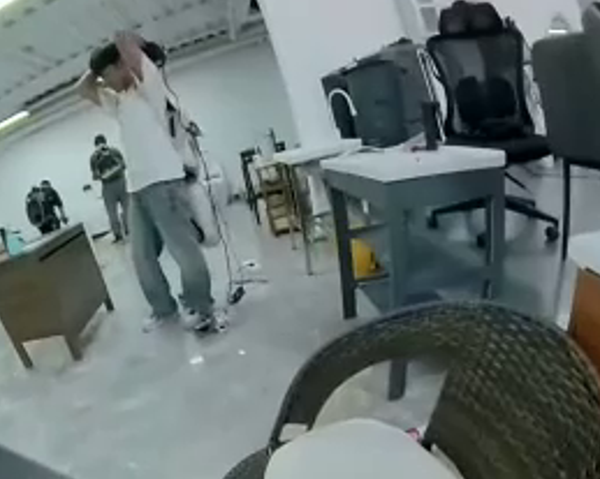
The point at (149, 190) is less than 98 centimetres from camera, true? no
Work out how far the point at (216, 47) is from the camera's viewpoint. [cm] approx. 564.0 centimetres
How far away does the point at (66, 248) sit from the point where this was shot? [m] approx. 1.939 metres
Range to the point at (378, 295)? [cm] approx. 169.0 centimetres
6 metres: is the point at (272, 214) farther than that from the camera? no
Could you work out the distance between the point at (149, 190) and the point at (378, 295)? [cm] approx. 128.2 centimetres
